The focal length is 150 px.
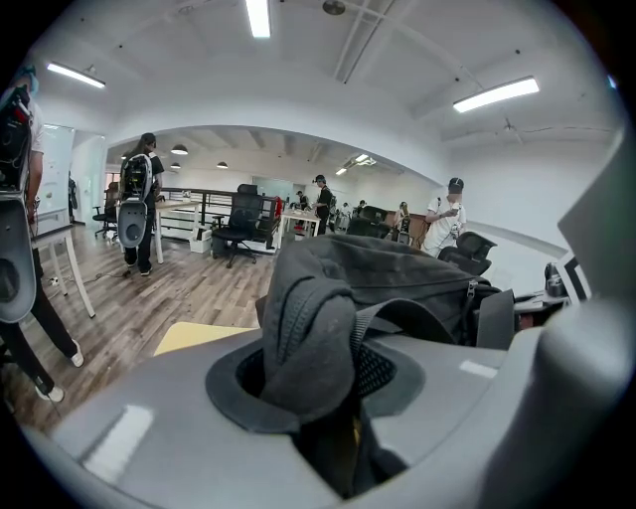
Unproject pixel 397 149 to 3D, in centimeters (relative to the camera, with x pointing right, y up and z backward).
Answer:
(165.0, 205.4, -242.0)

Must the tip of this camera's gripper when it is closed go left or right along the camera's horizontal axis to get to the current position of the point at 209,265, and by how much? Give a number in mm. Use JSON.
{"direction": "left", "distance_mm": 1465}

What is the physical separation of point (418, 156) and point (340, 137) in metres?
1.805

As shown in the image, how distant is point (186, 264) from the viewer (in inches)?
65.99

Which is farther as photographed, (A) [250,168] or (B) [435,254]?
(A) [250,168]

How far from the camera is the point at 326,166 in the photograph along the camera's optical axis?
468.7 cm

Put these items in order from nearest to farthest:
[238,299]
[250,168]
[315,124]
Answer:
1. [238,299]
2. [315,124]
3. [250,168]

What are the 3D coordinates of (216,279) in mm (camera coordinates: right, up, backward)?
(-1169, -329, -1588)

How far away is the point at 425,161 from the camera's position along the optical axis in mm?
2553

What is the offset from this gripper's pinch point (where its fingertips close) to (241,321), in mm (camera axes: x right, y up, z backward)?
(-619, -534, -1021)

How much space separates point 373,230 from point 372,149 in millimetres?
1805

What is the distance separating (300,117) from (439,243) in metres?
2.835

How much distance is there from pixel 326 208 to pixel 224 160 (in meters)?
4.047

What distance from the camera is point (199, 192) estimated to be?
7.273 ft

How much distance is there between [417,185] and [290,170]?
4.012 metres

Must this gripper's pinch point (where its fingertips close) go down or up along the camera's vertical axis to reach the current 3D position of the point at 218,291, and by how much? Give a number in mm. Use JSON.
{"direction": "down", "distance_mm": 364}

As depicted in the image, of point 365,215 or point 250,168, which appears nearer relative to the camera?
point 365,215

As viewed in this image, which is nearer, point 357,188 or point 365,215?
point 365,215

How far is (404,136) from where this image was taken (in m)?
2.348

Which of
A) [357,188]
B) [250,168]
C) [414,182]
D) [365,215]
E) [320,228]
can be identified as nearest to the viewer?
[365,215]

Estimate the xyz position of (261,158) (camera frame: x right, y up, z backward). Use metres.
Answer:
(-1.736, 3.117, -4.349)

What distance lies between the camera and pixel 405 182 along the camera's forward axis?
14.273 ft

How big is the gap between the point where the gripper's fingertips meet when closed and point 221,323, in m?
1.323

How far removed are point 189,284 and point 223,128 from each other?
2.682 meters

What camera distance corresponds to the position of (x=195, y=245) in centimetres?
206.2

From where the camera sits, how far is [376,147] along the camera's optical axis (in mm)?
2368

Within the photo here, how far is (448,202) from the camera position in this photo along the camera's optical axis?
1387 millimetres
